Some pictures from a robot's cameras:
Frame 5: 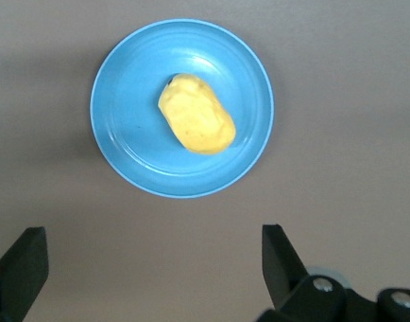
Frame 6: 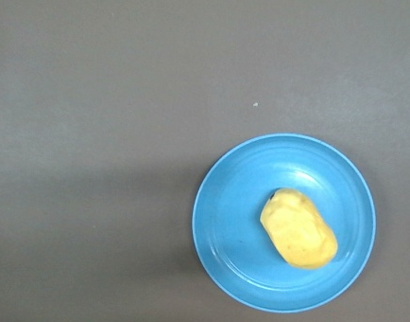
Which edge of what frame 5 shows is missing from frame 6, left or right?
right
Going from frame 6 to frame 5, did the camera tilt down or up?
down
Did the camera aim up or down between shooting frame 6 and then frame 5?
down
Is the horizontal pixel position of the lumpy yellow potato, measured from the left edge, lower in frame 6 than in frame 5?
no
